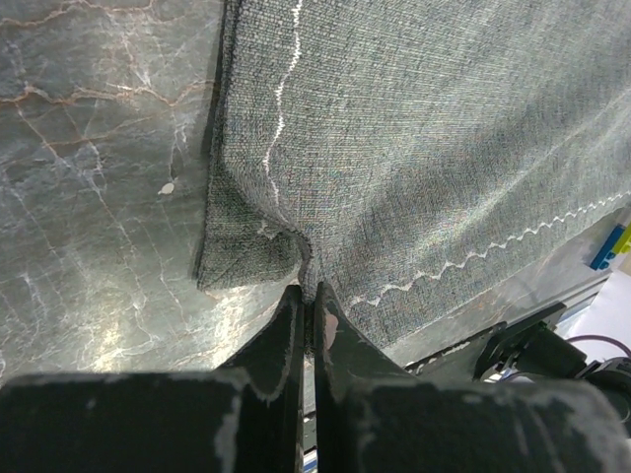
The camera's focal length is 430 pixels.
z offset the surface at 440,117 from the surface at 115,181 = 0.076 m.
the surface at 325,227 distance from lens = 0.178 m.
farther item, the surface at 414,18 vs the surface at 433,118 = The surface at 433,118.
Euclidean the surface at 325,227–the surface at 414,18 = 0.085 m.
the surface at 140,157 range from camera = 0.119 m.
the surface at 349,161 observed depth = 0.171 m.
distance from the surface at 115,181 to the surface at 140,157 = 0.010 m.
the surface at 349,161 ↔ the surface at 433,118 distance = 0.050 m.
